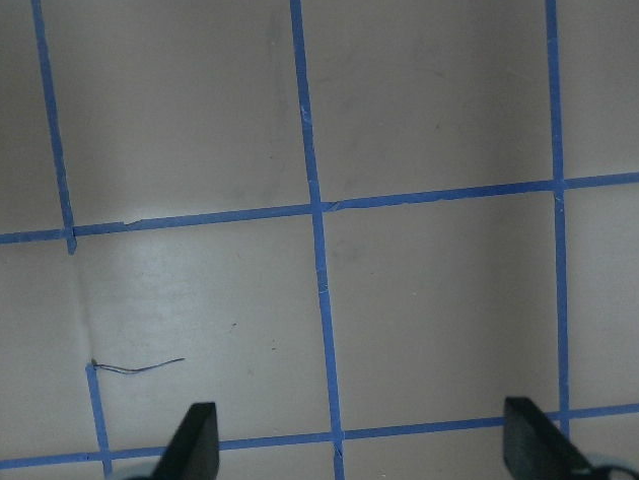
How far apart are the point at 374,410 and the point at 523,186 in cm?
27.2

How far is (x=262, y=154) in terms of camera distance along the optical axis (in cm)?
45.8

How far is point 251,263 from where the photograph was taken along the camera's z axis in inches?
18.57

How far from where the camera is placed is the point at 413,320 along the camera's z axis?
1.568ft

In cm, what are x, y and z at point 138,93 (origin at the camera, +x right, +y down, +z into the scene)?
(-17.3, -13.9, 45.1)

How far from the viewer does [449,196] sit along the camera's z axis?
0.462m

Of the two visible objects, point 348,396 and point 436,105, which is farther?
point 348,396

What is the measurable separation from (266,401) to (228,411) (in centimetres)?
4.1

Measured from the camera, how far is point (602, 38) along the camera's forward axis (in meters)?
0.441

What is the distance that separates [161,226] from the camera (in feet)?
1.533

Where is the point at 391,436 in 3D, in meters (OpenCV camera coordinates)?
(0.075, 0.206, 0.494)

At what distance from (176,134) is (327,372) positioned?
281 millimetres

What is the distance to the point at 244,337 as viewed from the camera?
482 millimetres

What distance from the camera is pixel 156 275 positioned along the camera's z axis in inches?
18.65

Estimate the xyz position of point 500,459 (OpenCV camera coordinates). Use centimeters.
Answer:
(19.1, 23.2, 49.6)

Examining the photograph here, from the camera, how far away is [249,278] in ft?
1.554

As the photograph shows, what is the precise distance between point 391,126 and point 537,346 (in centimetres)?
26.8

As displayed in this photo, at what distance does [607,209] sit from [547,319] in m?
0.123

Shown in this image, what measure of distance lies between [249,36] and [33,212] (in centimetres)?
27.2
